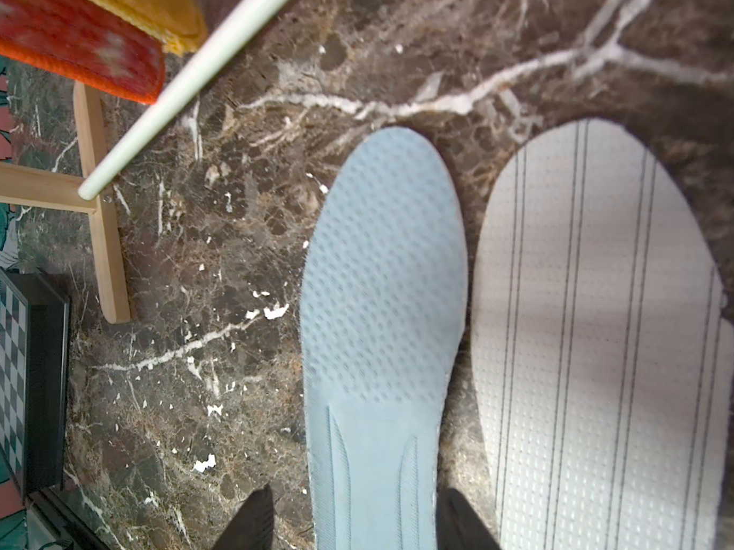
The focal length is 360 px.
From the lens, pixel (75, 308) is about 386 millimeters away.
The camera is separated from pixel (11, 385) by 414 millimeters.
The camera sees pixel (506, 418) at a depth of 138 millimeters.
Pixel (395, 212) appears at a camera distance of 160 millimeters.
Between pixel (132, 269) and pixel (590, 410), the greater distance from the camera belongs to pixel (132, 269).
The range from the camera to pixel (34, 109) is 445 millimeters.
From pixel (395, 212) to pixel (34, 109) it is 543 millimeters.
